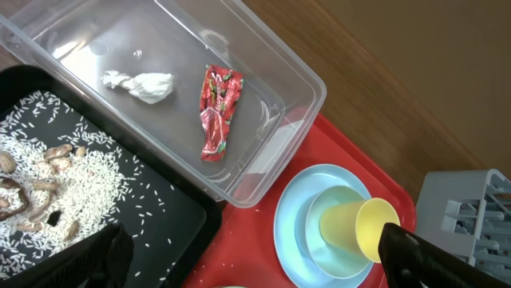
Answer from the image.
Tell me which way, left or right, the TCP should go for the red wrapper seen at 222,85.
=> That's left.
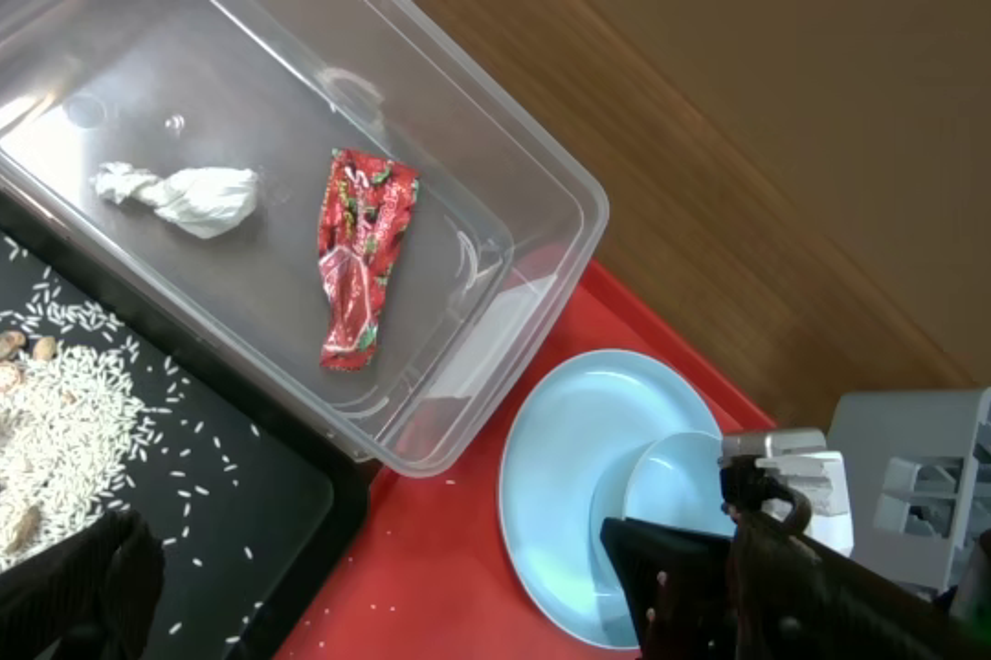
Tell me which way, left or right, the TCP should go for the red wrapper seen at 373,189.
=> That's left.
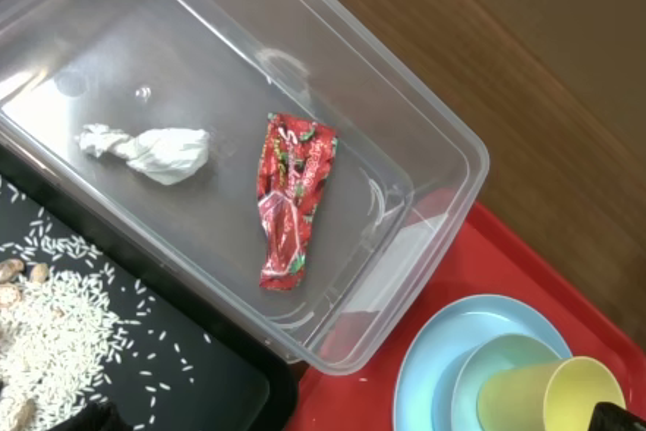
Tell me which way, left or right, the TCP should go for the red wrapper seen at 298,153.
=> That's left.
